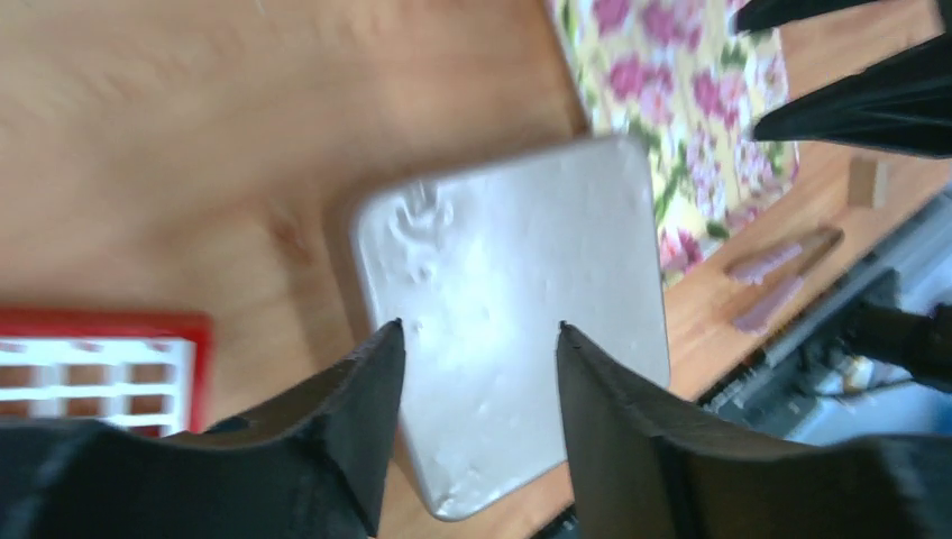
### The floral tray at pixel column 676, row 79 within 20 centimetres of the fingers' ends? (Y/N)
N.

